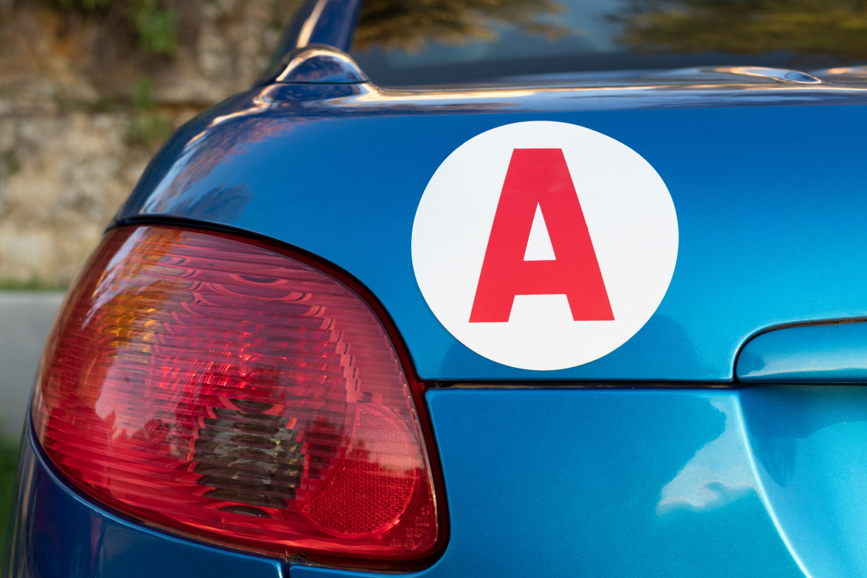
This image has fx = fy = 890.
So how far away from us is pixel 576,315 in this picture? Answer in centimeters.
49.5 centimeters
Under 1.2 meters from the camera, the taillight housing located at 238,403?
Yes
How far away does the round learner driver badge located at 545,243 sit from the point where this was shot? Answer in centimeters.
50.1 centimeters
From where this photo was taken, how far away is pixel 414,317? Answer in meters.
0.507 meters
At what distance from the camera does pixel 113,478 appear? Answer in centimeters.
54.0 centimeters
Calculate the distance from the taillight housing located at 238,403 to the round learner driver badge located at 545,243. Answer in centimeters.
20.0 centimeters
